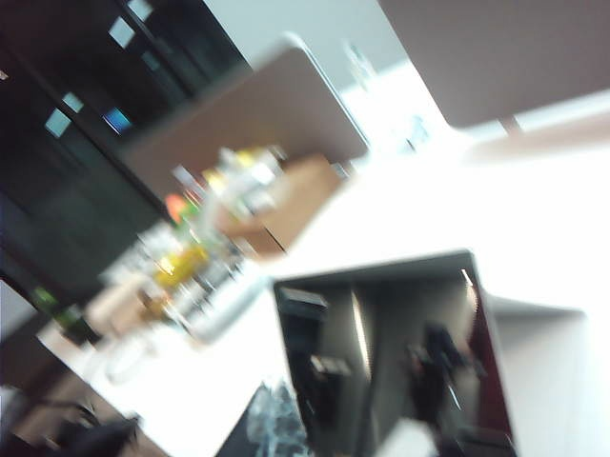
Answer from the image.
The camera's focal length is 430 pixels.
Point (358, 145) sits 0.967 metres from the camera.
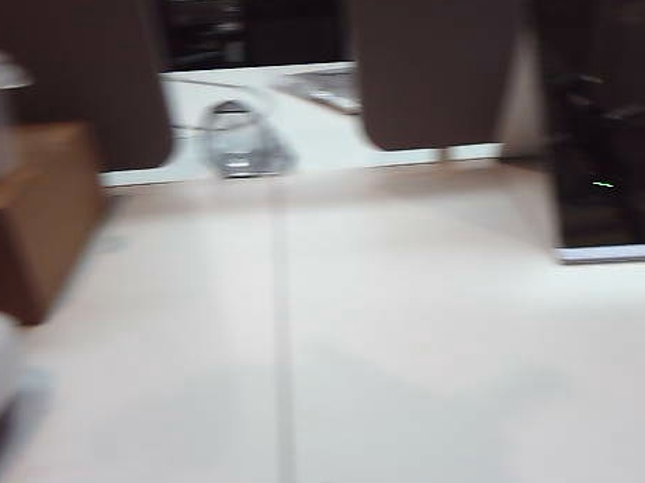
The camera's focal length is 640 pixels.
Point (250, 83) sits 1.235 metres from the camera.
